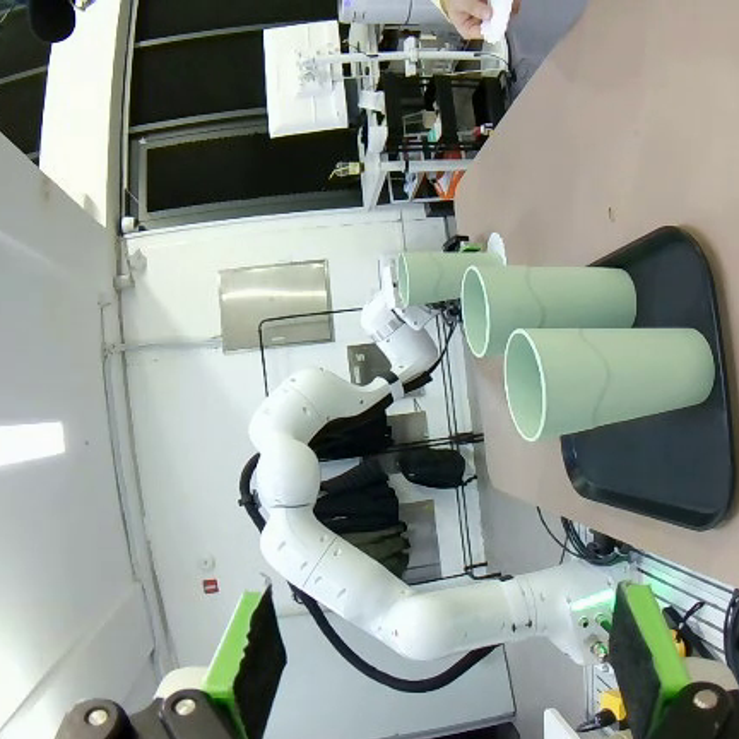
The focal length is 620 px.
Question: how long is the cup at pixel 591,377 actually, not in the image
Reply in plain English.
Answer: Approximately 17.2cm.

